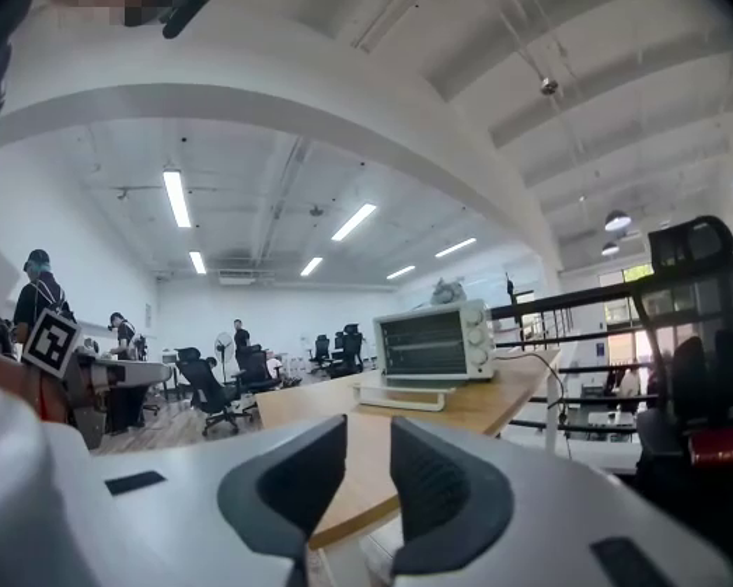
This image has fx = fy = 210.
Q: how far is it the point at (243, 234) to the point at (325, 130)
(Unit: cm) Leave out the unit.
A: 418.1
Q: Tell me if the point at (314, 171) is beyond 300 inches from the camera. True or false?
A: false
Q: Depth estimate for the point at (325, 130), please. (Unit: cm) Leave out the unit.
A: 111.7
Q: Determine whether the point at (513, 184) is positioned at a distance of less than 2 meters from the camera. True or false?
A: false
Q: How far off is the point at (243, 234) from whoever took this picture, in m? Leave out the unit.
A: 4.400
